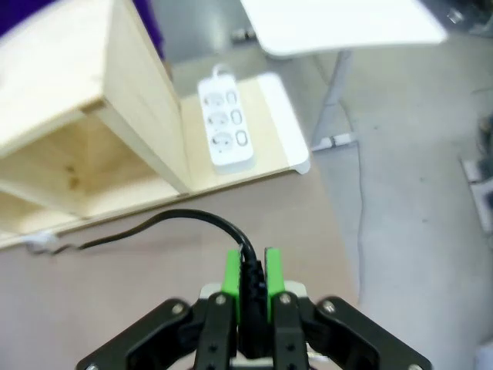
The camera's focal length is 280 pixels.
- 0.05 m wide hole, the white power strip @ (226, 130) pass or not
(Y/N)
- N
